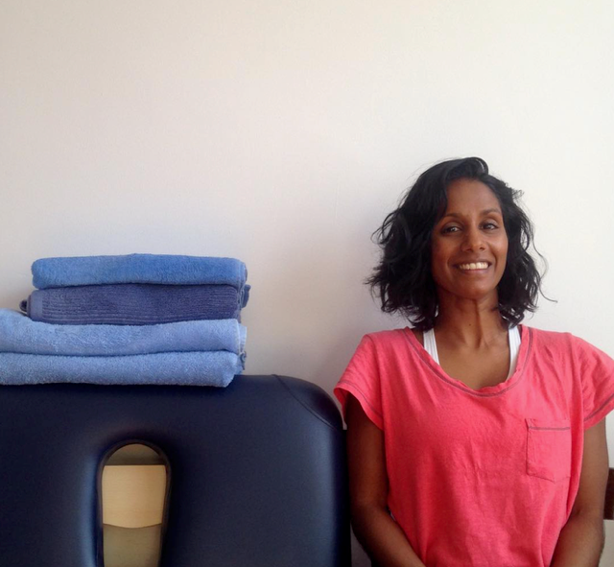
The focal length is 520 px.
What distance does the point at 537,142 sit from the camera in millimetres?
1055

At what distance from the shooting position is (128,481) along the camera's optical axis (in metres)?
0.83

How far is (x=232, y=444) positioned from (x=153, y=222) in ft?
1.63

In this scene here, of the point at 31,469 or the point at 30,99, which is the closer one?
the point at 31,469

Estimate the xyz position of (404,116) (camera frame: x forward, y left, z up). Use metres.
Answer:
(1.06, -0.20, 0.34)

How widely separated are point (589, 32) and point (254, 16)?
68cm

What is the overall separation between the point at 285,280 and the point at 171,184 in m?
0.30

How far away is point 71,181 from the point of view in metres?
1.05

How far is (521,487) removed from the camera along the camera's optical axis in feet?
2.63

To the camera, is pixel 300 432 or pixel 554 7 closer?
pixel 300 432

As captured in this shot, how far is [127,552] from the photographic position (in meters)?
0.81

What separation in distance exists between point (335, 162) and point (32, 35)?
671 mm

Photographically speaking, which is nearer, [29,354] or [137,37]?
[29,354]

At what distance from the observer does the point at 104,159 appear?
105 centimetres

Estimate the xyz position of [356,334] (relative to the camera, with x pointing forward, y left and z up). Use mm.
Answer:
(1071, -102, -105)

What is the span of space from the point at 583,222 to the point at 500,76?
34cm

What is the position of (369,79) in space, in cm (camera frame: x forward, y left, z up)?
(105, -13, 42)

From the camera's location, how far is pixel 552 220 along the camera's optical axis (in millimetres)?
1054

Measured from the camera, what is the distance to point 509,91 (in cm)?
106

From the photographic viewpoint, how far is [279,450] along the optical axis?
79 cm

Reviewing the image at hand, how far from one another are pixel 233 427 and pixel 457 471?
14.0 inches
